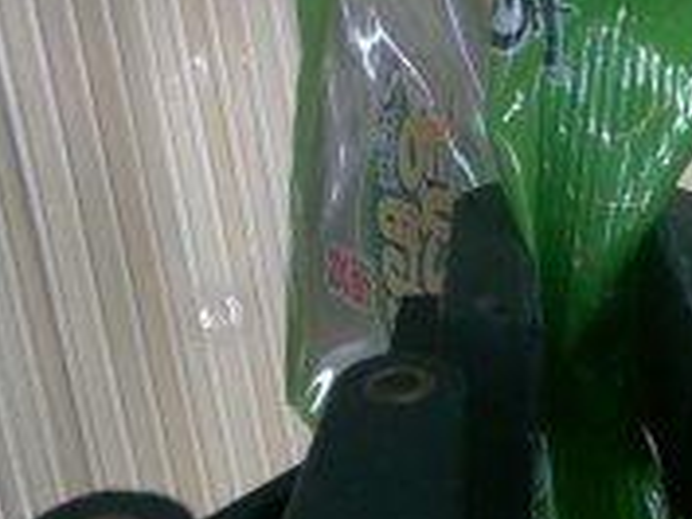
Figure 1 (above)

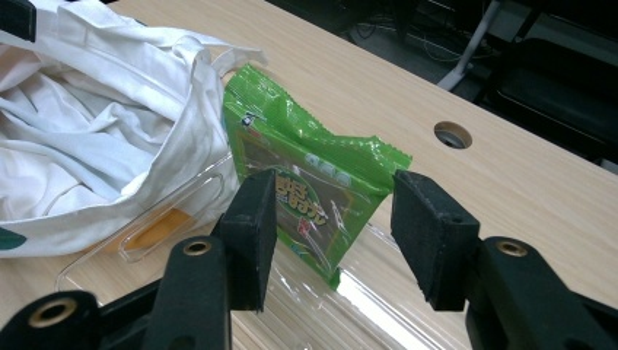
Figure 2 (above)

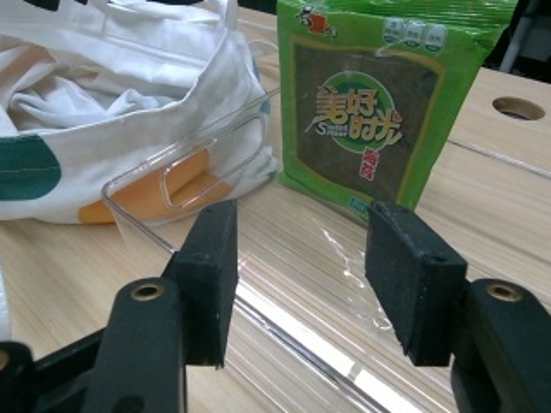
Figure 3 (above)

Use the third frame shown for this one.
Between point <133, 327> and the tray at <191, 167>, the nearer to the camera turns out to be point <133, 327>.
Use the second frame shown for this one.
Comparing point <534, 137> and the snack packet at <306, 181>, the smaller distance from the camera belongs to the snack packet at <306, 181>.
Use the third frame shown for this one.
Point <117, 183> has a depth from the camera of 21.1 cm.
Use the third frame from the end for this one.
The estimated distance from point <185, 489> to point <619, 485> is 23.9 cm.
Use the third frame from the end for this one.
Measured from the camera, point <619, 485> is 8.2 cm away.
